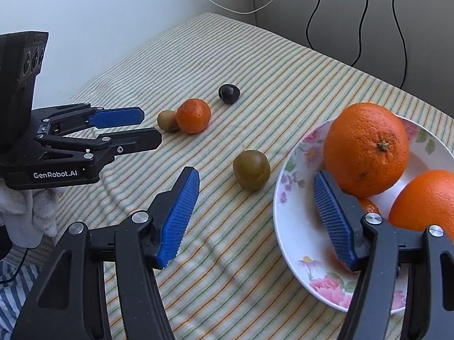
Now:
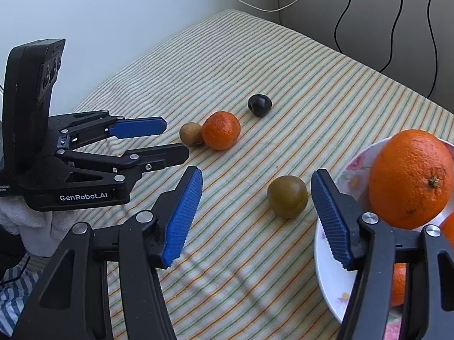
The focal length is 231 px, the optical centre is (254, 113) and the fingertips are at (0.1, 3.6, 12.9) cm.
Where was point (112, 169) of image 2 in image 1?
[85, 150]
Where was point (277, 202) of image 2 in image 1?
[241, 174]
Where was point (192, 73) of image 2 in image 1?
[171, 70]
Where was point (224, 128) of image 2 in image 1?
[195, 112]
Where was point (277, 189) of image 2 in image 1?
[240, 163]
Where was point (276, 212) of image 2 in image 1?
[242, 185]
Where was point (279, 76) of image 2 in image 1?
[248, 69]
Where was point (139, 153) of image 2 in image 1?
[112, 136]
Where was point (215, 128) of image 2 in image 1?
[187, 111]
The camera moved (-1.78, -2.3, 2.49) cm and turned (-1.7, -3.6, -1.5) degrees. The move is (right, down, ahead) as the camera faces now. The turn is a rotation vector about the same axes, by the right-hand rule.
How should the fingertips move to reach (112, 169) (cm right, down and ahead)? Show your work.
Match in image 1: (85, 150)
Lens distortion: too large to triangulate
Depth by eye: about 13.3 cm
Right of the camera: about -9.7 cm
Down from the camera: about 3.8 cm
Offset = (right, down, depth) - fingertips = (-9.7, 3.8, 13.3) - (0.1, 3.6, 12.9) = (-9.8, 0.2, 0.4) cm
If I closed now, would that point be between the fingertips? no
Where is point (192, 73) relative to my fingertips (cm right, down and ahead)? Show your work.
Match in image 1: (171, 70)
Lens distortion: too large to triangulate
Depth by eye: about 31.4 cm
Right of the camera: about -8.6 cm
Down from the camera: about -5.6 cm
Offset = (right, down, depth) - fingertips = (-8.6, -5.6, 31.4) - (0.1, 3.6, 12.9) = (-8.7, -9.2, 18.5) cm
If I closed now, would that point be between the fingertips? no
